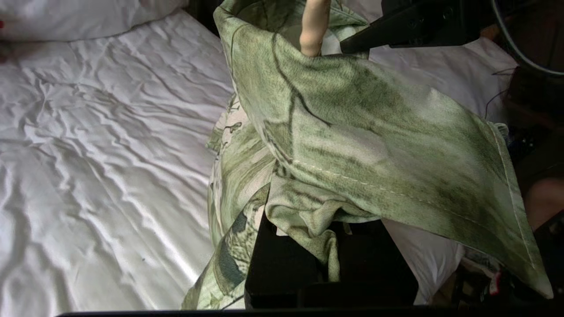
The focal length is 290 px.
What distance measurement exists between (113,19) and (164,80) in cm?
25.9

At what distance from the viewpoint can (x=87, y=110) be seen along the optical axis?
586 mm

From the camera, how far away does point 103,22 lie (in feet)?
2.522

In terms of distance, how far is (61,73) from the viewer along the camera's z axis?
2.116 feet

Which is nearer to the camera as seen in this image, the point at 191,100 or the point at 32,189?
the point at 32,189

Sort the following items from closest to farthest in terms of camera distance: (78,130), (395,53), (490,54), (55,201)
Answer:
(55,201), (78,130), (395,53), (490,54)

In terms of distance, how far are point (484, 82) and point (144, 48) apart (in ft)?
4.567

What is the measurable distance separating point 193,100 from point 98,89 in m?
0.209

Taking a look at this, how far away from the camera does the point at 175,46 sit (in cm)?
86.2

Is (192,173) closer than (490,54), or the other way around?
(192,173)

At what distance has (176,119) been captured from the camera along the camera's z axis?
2.087 ft

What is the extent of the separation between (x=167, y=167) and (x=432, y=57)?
1328 mm

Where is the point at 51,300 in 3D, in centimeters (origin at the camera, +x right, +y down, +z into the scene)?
(-28.4, 17.0, 34.8)

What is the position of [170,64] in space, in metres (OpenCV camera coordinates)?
(-0.311, -0.276, 0.790)

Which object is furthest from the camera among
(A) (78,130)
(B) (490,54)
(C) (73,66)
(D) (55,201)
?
(B) (490,54)

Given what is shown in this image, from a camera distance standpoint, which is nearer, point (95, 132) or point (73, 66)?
point (95, 132)

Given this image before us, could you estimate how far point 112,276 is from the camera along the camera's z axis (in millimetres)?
385

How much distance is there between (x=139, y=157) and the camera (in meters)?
0.539

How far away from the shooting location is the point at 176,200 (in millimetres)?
497

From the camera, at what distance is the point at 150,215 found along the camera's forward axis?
46.3 cm

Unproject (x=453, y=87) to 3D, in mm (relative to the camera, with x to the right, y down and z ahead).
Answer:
(728, -318, 1189)

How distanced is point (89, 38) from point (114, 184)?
0.522 metres

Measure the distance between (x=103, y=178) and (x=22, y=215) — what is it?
0.375 ft
